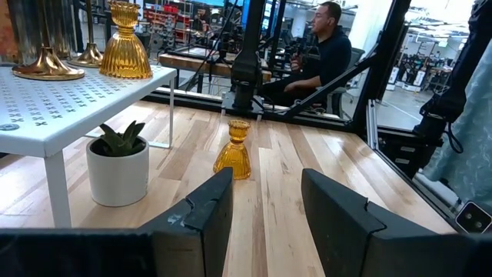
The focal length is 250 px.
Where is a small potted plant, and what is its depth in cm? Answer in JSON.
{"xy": [117, 150], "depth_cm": 32.3}
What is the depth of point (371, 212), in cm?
6.7
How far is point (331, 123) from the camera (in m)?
0.822
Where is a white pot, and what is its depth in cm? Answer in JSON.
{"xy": [118, 173], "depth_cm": 31.6}
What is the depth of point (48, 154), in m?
0.171
